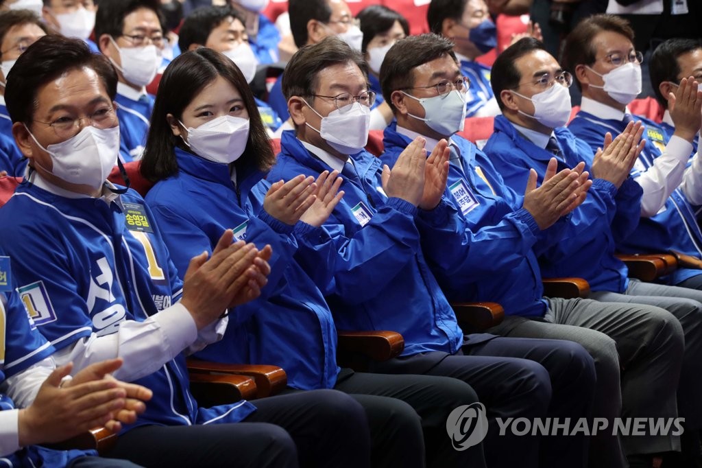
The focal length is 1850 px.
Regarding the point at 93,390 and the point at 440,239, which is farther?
the point at 440,239

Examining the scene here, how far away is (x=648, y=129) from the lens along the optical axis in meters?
9.34

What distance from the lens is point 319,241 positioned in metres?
5.58

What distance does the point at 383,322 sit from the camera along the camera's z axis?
5.94 metres

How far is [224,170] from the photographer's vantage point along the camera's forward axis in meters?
5.54

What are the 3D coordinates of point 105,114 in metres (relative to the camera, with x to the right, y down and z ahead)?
(-0.62, -0.30, 4.67)

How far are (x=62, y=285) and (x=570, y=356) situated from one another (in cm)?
232

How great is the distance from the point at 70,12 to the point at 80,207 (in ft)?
18.3

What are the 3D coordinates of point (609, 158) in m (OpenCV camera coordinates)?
(1.03, -0.30, 7.36)

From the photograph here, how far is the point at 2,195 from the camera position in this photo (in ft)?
16.8

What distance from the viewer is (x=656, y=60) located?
9906mm

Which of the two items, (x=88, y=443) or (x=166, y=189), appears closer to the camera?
(x=88, y=443)

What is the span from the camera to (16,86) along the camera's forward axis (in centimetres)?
452

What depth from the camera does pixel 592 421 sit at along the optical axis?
6.30 metres

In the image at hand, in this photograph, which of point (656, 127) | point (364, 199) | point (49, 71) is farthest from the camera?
point (656, 127)

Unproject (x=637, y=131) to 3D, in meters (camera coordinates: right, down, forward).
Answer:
(1.13, -0.40, 7.32)

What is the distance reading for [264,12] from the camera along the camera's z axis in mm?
13102

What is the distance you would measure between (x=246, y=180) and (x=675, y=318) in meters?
2.11

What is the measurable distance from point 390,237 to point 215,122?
66cm

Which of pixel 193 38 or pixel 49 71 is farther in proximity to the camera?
pixel 193 38

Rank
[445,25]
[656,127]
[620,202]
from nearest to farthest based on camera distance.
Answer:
1. [620,202]
2. [656,127]
3. [445,25]

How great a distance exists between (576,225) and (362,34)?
12.6ft

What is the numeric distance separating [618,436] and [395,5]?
286 inches
